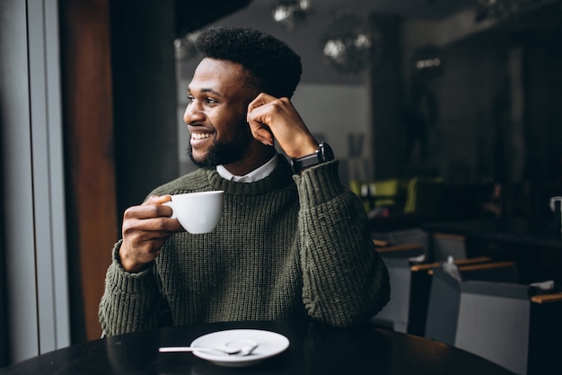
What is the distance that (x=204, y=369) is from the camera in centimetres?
76

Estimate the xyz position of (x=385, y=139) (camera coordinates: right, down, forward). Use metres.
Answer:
(1.65, -0.75, 8.43)

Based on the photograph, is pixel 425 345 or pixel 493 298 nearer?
pixel 425 345

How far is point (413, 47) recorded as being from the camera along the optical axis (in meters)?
8.59

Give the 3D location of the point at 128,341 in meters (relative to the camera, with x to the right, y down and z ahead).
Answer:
(-0.26, 0.26, 0.90)

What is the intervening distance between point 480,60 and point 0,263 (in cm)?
870

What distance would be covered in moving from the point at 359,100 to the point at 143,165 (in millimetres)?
6675

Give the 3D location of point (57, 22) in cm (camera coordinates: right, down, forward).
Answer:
(-77, -57, 183)

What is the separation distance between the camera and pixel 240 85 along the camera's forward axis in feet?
4.27

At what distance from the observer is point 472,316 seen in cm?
165

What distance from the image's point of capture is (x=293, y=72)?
142cm

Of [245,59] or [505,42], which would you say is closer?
[245,59]

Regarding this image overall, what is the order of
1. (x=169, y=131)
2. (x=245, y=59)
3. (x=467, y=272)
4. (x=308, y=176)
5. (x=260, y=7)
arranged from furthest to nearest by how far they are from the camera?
(x=260, y=7) > (x=169, y=131) > (x=467, y=272) > (x=245, y=59) > (x=308, y=176)

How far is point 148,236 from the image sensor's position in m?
0.96

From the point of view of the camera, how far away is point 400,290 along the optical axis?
79.2 inches

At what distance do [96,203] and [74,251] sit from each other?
185mm

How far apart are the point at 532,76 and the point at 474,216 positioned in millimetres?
4409

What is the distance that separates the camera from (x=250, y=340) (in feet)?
2.72

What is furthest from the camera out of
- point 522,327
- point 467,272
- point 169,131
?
point 169,131

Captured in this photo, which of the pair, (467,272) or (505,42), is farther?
(505,42)

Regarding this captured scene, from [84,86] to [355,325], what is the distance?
135 cm

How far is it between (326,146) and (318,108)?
711 centimetres

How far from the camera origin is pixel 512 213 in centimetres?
396
